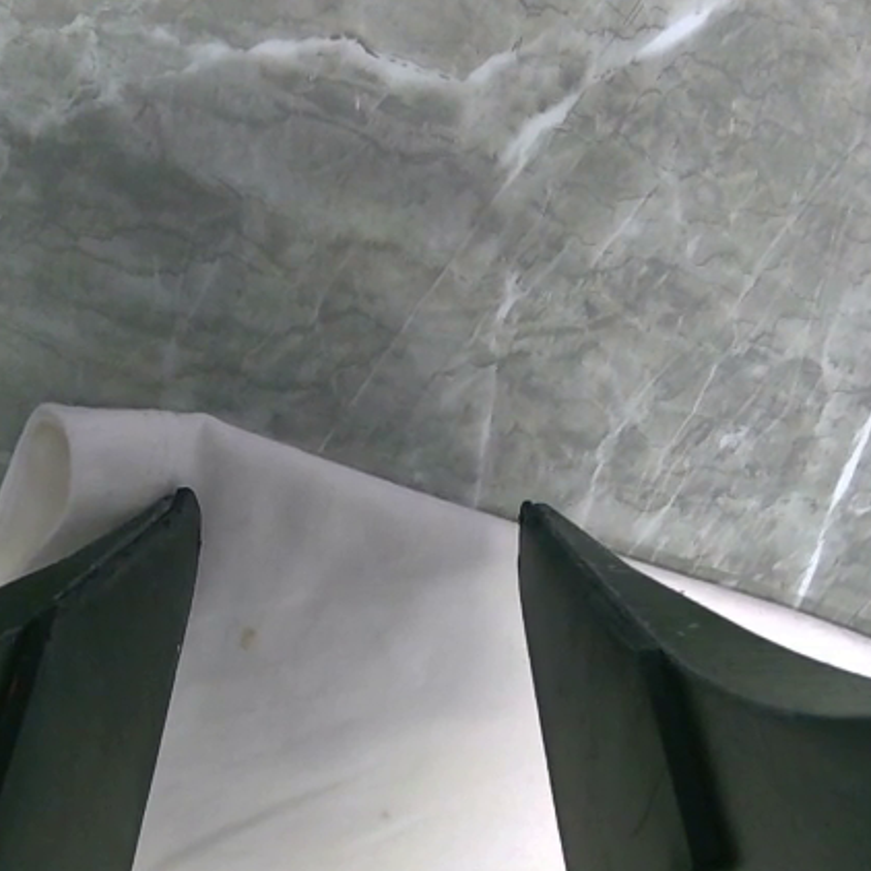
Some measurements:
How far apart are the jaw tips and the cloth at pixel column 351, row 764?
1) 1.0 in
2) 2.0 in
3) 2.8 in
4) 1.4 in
3
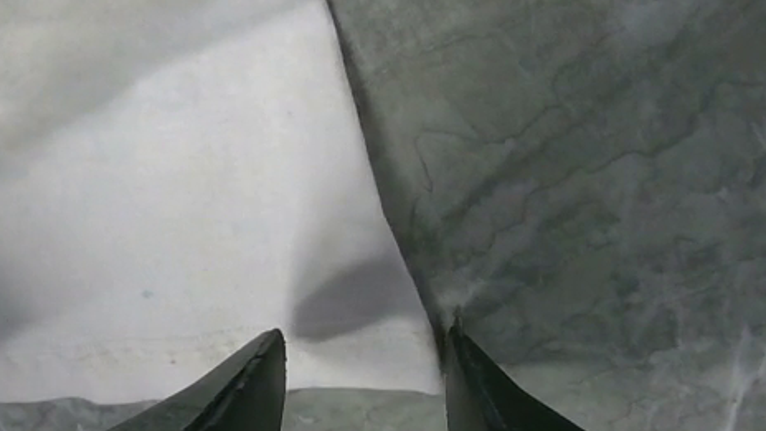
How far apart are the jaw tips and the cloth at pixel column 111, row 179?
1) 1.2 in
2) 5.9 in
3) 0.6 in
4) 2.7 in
4
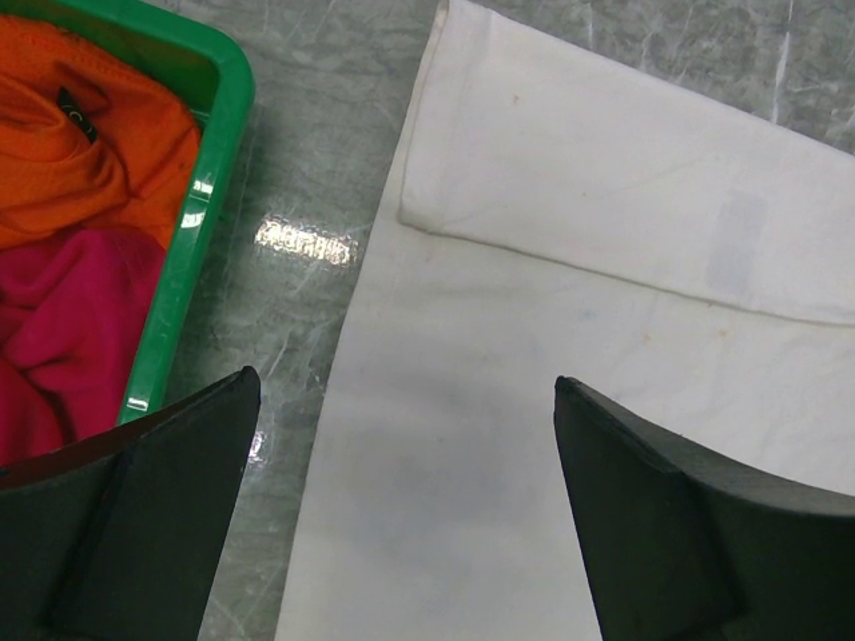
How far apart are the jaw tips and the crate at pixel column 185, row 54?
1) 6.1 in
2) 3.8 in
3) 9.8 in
1
